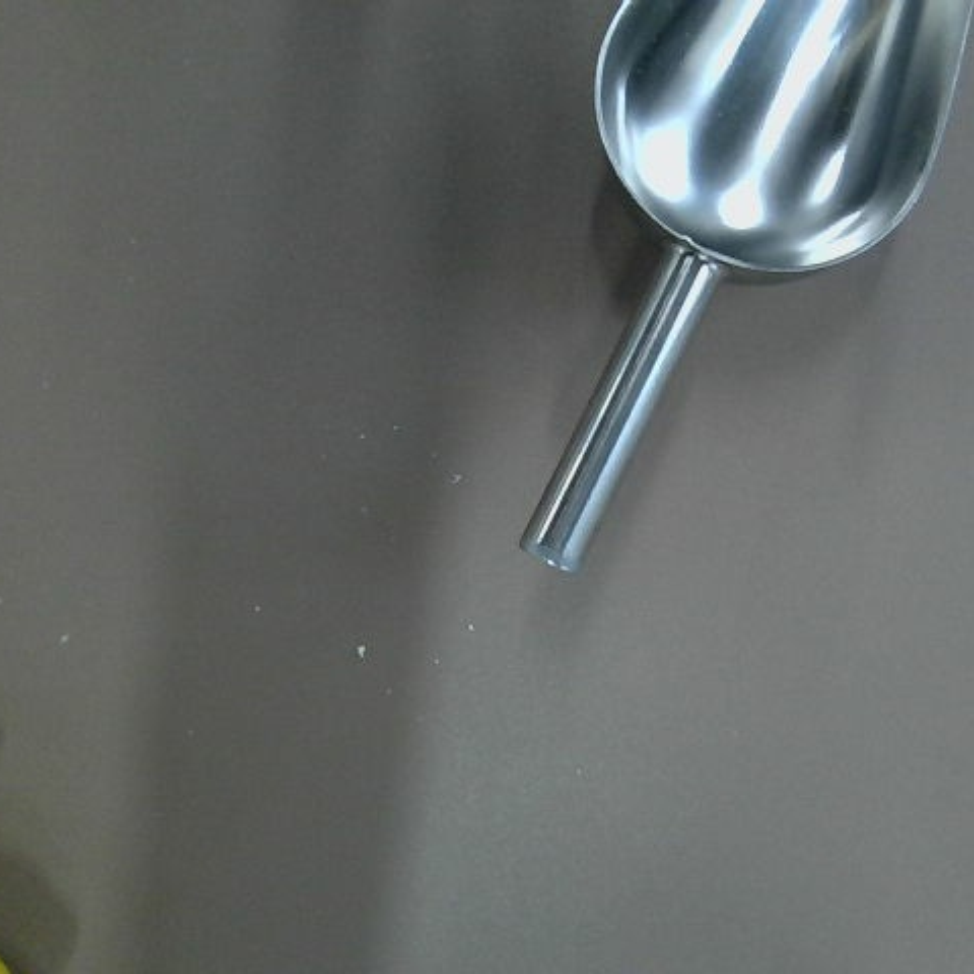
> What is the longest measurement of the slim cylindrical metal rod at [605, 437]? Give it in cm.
9.4 cm
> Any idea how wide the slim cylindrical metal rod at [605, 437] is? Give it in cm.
1.6 cm
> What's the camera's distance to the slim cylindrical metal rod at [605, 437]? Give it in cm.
25.5 cm
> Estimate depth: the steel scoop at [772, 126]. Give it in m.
0.275 m
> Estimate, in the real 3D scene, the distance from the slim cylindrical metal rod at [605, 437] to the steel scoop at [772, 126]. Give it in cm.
10.6 cm
